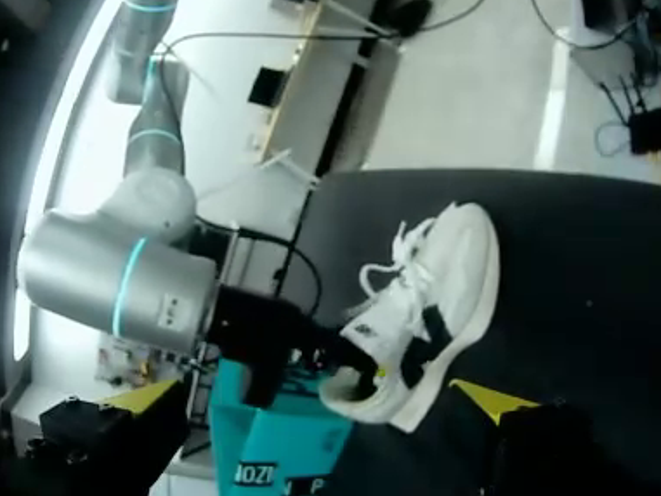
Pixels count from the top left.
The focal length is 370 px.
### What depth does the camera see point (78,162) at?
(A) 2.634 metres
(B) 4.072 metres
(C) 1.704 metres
A

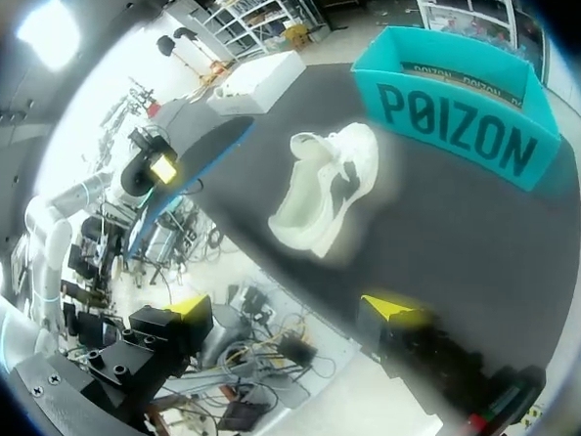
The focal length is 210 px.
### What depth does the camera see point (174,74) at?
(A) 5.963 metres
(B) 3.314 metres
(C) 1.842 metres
B

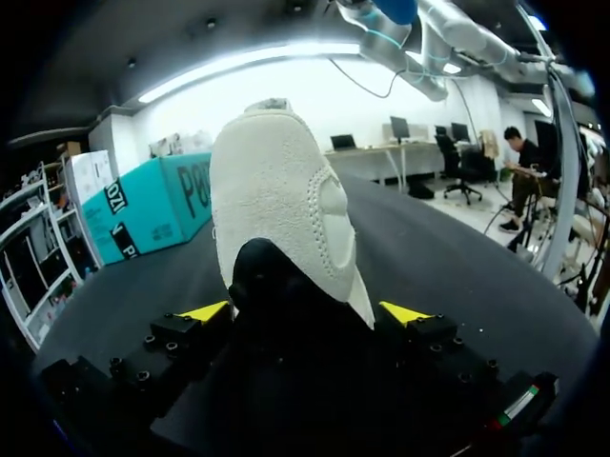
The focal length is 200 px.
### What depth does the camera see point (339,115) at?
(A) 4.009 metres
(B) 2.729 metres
B

